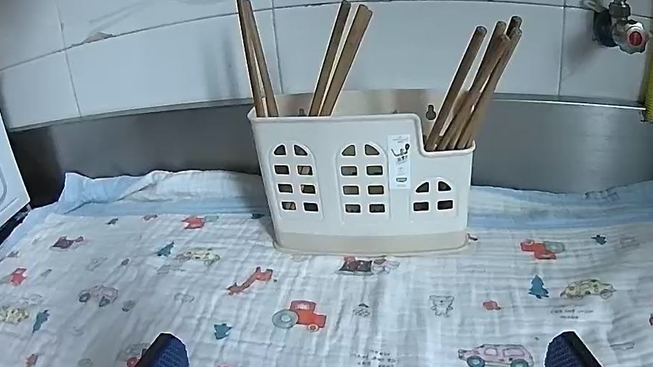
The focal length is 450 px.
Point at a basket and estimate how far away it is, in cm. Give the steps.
Pixel: (354, 181)
Endpoints: (263, 177), (470, 169)
Size in the image = √((470 − 263)² + (177 − 169)²) = 207 px
Real size ≈ 18.6 cm
Distance from the camera = focal length × real size / size in the image = 450 × 18.6 / 207 = 40.4 cm
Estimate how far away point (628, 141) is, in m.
0.467
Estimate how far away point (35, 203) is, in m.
0.624
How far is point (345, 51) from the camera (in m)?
0.323
